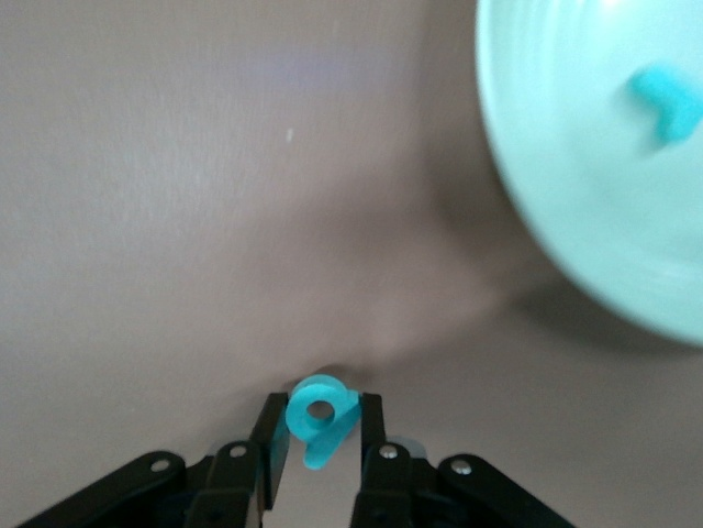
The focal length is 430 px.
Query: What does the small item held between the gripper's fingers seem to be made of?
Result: It seems to be made of plastic or foam.
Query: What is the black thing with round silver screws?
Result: a robot gripper
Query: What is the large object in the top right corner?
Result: a round pale turquoise dish
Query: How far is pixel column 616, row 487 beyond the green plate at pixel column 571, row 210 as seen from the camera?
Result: Around 3.2 centimetres.
